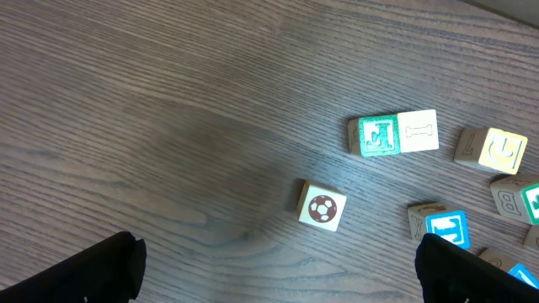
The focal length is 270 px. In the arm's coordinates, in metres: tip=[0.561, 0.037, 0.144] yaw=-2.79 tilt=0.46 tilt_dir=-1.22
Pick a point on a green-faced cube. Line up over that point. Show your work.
Green-faced cube: at (515, 190)
Spot straight below the gripper: (268, 190)
Offset right in the picture ~ 0.194 m
Offset up in the picture ~ 0.004 m
Picture right, in the arm's axes = (cos(yaw), sin(yaw)) = (cos(-2.79), sin(-2.79)) = (-0.939, -0.344)
Picture up, in the arm's axes = (-sin(yaw), cos(yaw)) = (0.344, -0.939)
Move = offset right * picture right + offset up * picture up = 0.194 * (-0.939, -0.344) + 0.004 * (0.344, -0.939) = (-0.181, -0.070) m
Goal = tip + move = (0.561, 0.037) + (-0.181, -0.070) = (0.380, -0.033) m
Distance to move = sqrt((-0.181)**2 + (-0.070)**2) = 0.194 m
Already lined up (within 0.02 m)? 0.194 >= 0.02, so no
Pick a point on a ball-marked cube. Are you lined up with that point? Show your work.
Ball-marked cube: at (321, 205)
Spot straight below the gripper: (268, 190)
Offset right in the picture ~ 0.041 m
Offset up in the picture ~ -0.008 m
Picture right, in the arm's axes = (cos(yaw), sin(yaw)) = (cos(-2.79), sin(-2.79)) = (-0.939, -0.344)
Picture up, in the arm's axes = (-sin(yaw), cos(yaw)) = (0.344, -0.939)
Move = offset right * picture right + offset up * picture up = 0.041 * (-0.939, -0.344) + (-0.008) * (0.344, -0.939) = (-0.041, -0.007) m
Goal = tip + move = (0.561, 0.037) + (-0.041, -0.007) = (0.520, 0.030) m
Distance to move = sqrt((-0.041)**2 + (-0.007)**2) = 0.042 m
Lined up (within 0.02 m)? 0.042 >= 0.02, so no
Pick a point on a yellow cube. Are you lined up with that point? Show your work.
Yellow cube: at (491, 147)
Spot straight below the gripper: (268, 190)
Offset right in the picture ~ 0.171 m
Offset up in the picture ~ 0.039 m
Picture right, in the arm's axes = (cos(yaw), sin(yaw)) = (cos(-2.79), sin(-2.79)) = (-0.939, -0.344)
Picture up, in the arm's axes = (-sin(yaw), cos(yaw)) = (0.344, -0.939)
Move = offset right * picture right + offset up * picture up = 0.171 * (-0.939, -0.344) + 0.039 * (0.344, -0.939) = (-0.147, -0.095) m
Goal = tip + move = (0.561, 0.037) + (-0.147, -0.095) = (0.414, -0.058) m
Distance to move = sqrt((-0.147)**2 + (-0.095)**2) = 0.175 m
Lined up (within 0.02 m)? 0.175 >= 0.02, so no
